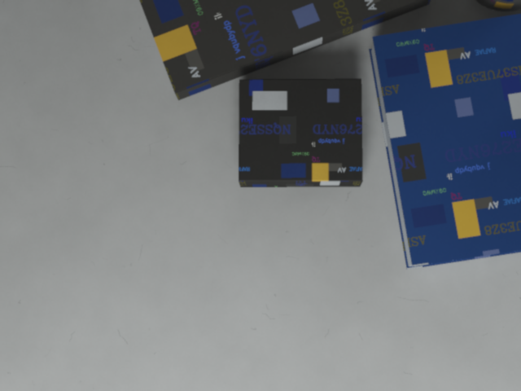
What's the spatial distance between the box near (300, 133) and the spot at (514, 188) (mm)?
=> 157
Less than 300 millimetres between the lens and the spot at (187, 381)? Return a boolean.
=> false
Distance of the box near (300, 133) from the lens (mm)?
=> 681
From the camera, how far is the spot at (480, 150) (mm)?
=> 672
